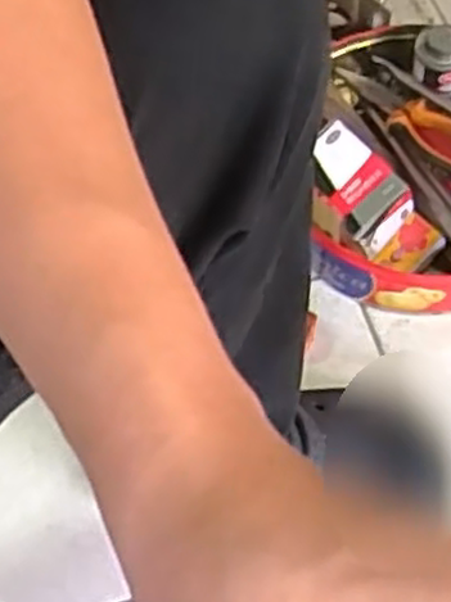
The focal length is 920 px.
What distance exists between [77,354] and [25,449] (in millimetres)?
569

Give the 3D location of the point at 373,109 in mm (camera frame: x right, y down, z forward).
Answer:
(134, -173, 807)

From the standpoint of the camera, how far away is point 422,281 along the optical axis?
722 mm

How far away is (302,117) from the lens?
0.356m

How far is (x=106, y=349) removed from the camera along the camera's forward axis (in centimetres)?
19.6

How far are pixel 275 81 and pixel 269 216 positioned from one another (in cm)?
9.2

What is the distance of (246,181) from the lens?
0.333m

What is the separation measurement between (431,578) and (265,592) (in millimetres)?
29

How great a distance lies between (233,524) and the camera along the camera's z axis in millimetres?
175

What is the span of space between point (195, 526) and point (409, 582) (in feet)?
0.129

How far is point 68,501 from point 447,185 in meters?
0.388

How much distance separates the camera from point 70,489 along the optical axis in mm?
727

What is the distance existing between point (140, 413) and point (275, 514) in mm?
34

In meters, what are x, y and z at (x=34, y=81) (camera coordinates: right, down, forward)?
(-0.048, -0.055, 0.227)

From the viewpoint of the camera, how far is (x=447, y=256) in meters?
0.769

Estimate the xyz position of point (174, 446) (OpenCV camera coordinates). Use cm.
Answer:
(-1.0, 2.8, 18.7)

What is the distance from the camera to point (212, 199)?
33.2cm

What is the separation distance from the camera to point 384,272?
729 millimetres
